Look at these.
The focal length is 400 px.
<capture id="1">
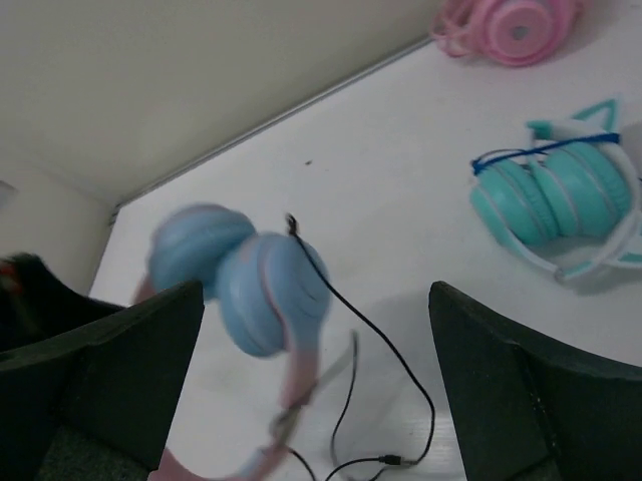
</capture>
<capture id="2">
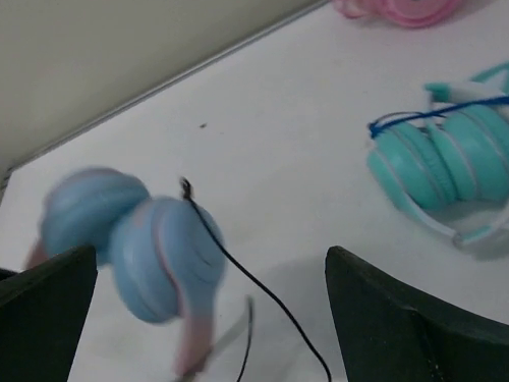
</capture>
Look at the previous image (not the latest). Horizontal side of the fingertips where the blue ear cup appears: left
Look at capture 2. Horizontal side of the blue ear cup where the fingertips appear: right
